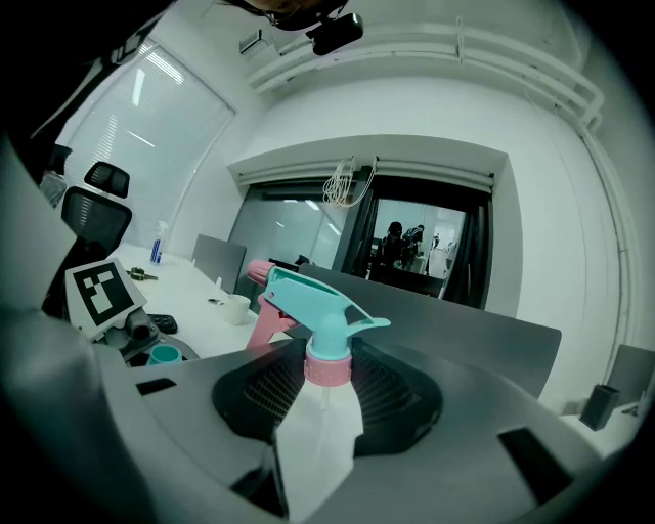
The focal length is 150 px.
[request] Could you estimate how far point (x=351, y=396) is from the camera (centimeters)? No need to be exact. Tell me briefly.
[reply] Looking through the camera, point (x=351, y=396) is about 27 cm away.
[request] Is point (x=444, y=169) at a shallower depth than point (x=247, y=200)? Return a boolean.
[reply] true
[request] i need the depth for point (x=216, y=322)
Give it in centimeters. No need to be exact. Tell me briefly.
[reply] From where the picture was taken, point (x=216, y=322) is about 39 cm away.
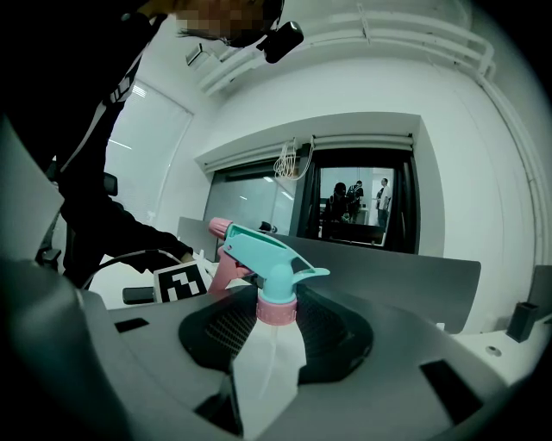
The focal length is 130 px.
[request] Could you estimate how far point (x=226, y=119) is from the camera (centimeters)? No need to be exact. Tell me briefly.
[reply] Looking through the camera, point (x=226, y=119) is about 128 cm away.
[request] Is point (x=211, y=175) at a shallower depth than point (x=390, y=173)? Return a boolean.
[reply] false
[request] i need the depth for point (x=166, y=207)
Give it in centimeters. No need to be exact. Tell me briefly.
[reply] From where the picture was taken, point (x=166, y=207) is about 124 cm away.
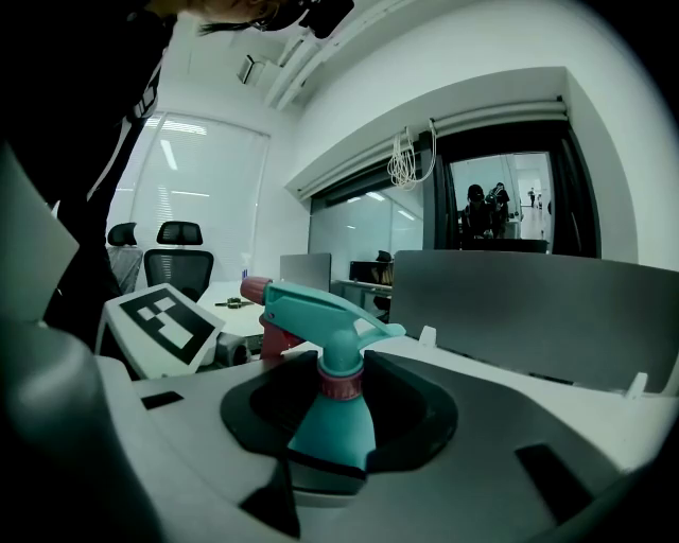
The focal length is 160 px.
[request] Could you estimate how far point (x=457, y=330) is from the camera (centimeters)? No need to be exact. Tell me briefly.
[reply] Looking through the camera, point (x=457, y=330) is about 31 cm away.
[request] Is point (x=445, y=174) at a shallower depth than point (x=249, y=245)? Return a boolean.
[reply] true
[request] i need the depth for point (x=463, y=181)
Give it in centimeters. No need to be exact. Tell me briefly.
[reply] From where the picture was taken, point (x=463, y=181) is about 80 cm away.
